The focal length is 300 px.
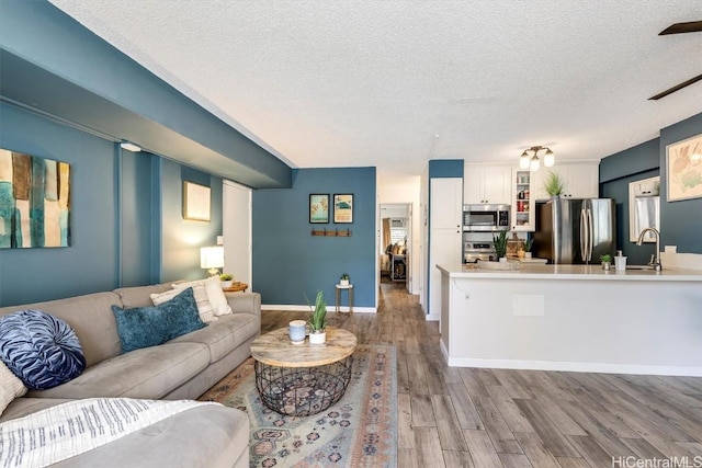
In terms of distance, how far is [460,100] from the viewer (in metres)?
2.65

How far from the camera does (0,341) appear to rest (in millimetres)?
1558

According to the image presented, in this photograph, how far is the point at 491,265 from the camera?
3.16 meters

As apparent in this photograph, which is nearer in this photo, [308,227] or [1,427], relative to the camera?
[1,427]

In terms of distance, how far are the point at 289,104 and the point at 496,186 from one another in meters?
3.62

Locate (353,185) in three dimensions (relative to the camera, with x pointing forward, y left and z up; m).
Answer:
(5.29, -0.05, 0.85)

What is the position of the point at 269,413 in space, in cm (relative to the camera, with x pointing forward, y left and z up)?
(215, 58, -129)

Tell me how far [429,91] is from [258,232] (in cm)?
397

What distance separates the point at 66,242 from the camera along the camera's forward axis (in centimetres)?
243

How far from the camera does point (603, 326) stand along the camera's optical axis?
2.87m

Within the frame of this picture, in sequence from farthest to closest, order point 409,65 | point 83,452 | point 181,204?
point 181,204
point 409,65
point 83,452

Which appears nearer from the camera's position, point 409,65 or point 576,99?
point 409,65

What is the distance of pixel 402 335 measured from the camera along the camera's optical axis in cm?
401

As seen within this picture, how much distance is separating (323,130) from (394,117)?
2.81 feet

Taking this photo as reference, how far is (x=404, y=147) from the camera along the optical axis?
4070mm

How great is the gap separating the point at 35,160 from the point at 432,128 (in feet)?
11.4

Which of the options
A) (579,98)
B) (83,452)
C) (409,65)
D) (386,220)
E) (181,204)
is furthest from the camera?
(386,220)

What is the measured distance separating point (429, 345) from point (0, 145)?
13.6 feet

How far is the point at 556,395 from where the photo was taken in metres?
2.46

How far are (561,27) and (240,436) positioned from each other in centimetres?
272

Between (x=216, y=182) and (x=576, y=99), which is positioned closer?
(x=576, y=99)

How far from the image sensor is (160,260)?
3.31 m

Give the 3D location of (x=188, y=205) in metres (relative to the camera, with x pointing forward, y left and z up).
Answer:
(3.78, 2.05, 0.36)
